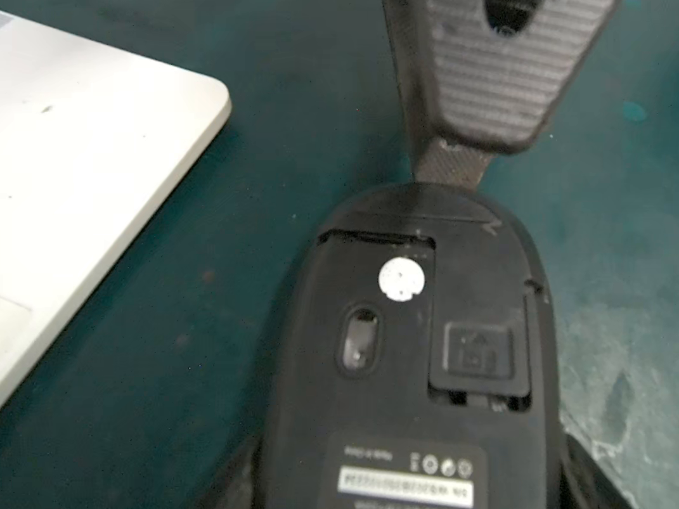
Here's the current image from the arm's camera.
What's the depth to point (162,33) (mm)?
about 182 mm
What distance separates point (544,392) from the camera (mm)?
about 77 mm
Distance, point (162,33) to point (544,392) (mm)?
about 187 mm
